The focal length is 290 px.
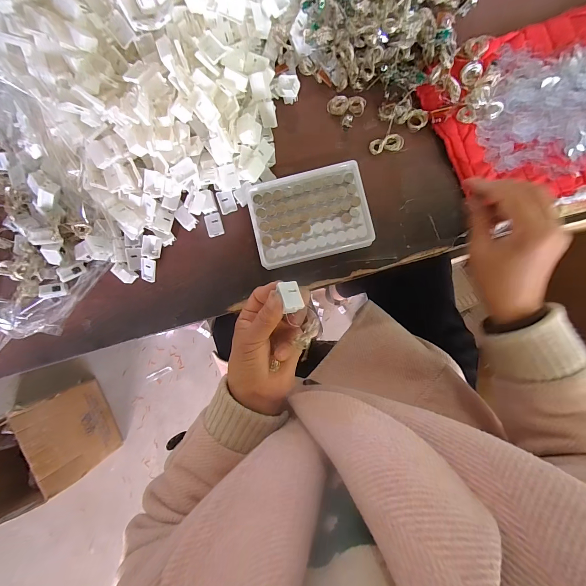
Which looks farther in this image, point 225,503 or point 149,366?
point 149,366

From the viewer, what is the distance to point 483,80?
1.094 feet

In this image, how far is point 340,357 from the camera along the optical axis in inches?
15.87

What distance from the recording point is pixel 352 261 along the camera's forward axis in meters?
0.34

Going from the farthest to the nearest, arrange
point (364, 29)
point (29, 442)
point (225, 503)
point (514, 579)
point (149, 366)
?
point (149, 366) → point (29, 442) → point (364, 29) → point (225, 503) → point (514, 579)

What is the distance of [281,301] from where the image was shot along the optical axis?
9.81 inches

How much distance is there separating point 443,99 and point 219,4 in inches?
10.24

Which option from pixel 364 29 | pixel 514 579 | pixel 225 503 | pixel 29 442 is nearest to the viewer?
pixel 514 579

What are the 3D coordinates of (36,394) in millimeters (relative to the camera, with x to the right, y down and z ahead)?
(-1068, 423, 1200)

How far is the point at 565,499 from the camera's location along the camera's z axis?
15.7 cm

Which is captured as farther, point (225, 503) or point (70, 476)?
point (70, 476)

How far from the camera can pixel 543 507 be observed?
159mm

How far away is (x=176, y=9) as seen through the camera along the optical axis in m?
0.28

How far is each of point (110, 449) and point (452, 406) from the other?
44.39 inches

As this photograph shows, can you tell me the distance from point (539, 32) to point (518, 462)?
46.5 cm

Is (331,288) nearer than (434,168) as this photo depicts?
No

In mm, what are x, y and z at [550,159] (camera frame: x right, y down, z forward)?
(300, -156, 334)

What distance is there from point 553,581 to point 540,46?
499 millimetres

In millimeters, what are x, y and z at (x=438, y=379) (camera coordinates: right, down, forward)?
(190, 112, 375)

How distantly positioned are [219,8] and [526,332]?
43.2 centimetres

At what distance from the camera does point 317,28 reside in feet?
1.06

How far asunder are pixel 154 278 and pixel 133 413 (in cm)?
96.5

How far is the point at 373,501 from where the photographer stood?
0.17 metres
